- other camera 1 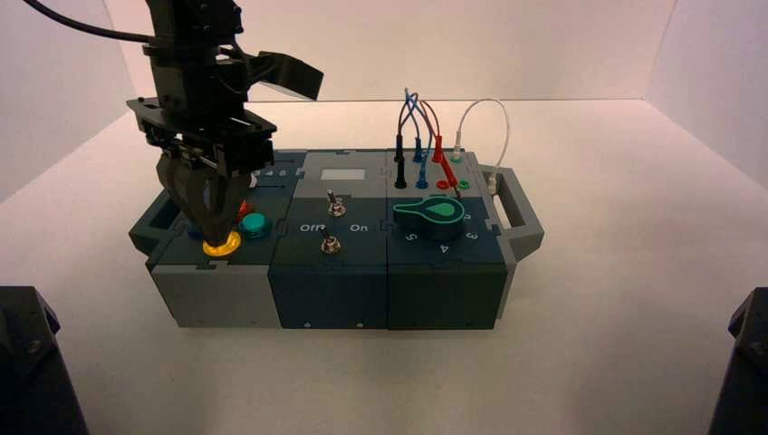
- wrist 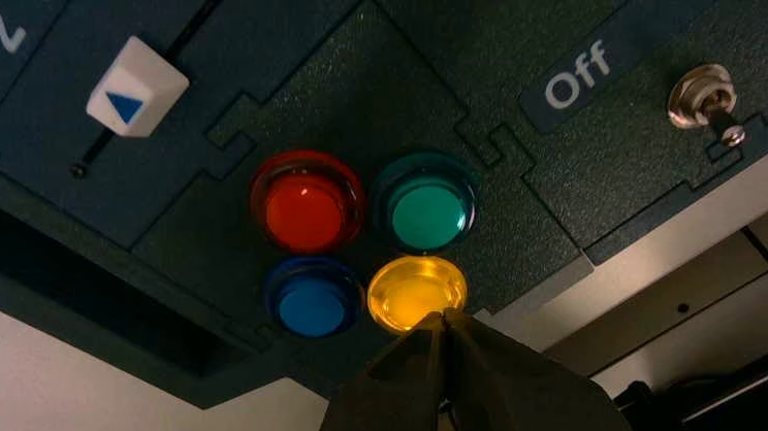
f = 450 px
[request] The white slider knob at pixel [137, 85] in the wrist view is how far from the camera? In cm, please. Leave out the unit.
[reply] 9.4
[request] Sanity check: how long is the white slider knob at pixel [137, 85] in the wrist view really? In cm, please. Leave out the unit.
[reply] 2.0
